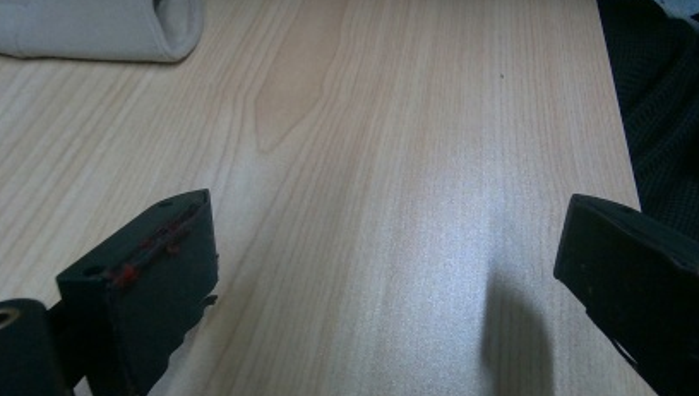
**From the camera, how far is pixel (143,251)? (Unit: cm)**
6.4 centimeters

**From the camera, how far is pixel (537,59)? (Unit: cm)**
15.7 centimeters

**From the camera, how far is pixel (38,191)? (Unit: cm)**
11.5 centimeters

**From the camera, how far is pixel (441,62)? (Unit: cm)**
15.3 centimeters

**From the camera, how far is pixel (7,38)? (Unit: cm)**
14.2 centimeters

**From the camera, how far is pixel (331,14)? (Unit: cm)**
16.5 centimeters

